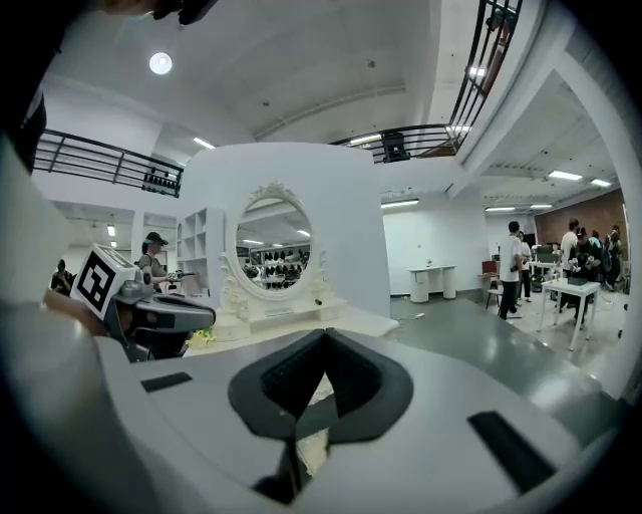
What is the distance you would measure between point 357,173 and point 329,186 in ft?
0.855

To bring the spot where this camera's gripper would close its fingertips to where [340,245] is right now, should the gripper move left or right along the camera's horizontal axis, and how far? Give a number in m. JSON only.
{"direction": "right", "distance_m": 0.143}

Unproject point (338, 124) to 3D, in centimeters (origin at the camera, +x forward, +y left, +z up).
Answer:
(451.8, -57.5, 477.4)

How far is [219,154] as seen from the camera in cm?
202.7

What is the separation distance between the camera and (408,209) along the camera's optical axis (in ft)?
11.562

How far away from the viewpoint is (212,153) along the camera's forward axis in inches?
83.98

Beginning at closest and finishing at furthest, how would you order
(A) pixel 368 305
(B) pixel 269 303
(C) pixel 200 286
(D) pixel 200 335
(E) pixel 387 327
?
(D) pixel 200 335 < (E) pixel 387 327 < (B) pixel 269 303 < (A) pixel 368 305 < (C) pixel 200 286

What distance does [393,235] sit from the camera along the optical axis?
3.689m

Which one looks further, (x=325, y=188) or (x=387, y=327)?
(x=325, y=188)

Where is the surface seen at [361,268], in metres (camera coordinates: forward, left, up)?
(1.111, -0.290, -0.096)

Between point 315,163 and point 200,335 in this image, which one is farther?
point 315,163

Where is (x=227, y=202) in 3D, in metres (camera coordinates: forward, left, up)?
(1.785, 1.285, 0.720)

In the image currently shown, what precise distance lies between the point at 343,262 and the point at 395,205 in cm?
291.5

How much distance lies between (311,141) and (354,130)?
1746 millimetres

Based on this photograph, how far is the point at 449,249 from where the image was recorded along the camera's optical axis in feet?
10.197

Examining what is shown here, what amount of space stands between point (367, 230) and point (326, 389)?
102.3 centimetres

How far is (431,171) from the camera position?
2.254 meters

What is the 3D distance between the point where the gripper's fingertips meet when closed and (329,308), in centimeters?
77.4

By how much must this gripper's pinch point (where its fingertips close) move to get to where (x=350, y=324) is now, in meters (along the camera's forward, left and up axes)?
(0.654, -0.155, -0.315)

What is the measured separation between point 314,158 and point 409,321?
273.2 centimetres

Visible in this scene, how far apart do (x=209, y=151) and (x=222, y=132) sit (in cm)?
260.7

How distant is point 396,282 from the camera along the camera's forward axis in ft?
11.981

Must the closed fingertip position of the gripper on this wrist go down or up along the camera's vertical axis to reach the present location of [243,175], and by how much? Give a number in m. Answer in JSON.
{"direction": "up", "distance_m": 1.093}

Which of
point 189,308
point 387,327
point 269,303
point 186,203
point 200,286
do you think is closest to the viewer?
point 189,308

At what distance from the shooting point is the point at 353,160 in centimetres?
117.4

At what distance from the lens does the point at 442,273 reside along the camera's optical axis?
3068mm

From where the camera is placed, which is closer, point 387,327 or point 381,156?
point 387,327
